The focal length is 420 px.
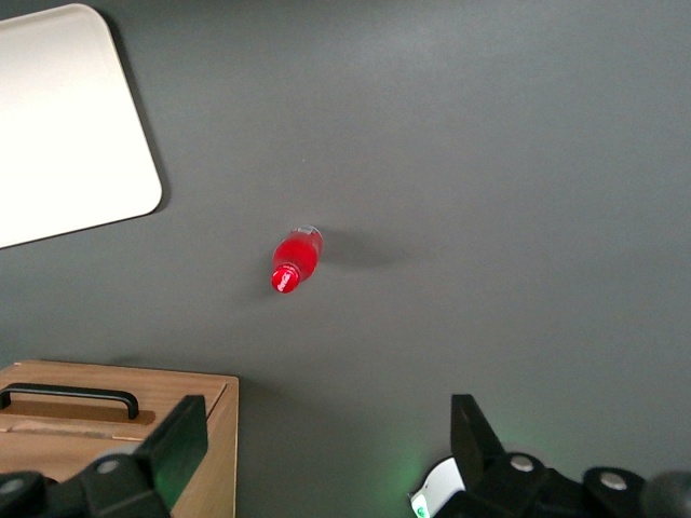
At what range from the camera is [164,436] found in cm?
11.5

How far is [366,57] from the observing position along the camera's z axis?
0.552 metres

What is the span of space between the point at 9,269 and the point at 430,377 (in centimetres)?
67.1

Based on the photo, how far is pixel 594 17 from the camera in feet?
1.738

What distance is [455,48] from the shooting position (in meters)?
0.545

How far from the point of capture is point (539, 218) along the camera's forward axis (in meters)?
0.601

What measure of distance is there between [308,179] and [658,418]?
0.690 m

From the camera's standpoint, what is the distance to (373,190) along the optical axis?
59.6 cm

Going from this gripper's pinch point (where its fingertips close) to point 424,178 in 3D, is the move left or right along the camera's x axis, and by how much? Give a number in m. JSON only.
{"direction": "right", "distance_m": 0.115}

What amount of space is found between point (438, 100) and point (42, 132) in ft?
1.838

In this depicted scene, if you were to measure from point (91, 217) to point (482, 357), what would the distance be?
0.638 m

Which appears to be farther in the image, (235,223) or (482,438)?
(235,223)

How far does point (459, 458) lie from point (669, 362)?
725mm

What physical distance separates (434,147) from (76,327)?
0.614 m

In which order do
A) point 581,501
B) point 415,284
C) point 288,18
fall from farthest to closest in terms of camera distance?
point 415,284
point 288,18
point 581,501

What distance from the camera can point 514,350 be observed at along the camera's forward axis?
65.4cm

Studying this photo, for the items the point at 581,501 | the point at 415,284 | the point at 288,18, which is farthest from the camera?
the point at 415,284

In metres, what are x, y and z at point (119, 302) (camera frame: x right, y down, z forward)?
(-0.358, 0.067, 0.641)

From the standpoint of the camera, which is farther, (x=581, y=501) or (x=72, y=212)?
(x=72, y=212)

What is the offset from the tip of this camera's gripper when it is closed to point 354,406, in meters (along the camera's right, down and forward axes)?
(0.017, 0.187, 0.526)

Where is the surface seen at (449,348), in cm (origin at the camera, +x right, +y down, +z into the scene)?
(15.6, 13.9, 65.4)

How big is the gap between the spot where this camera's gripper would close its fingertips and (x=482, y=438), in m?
0.065

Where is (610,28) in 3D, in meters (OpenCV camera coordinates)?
(0.336, -0.299, 0.532)

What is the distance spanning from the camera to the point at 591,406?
2.221 ft

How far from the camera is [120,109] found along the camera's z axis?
1.897 feet

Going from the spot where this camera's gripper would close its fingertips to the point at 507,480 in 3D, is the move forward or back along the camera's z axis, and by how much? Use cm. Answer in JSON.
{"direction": "back", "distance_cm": 6.7}
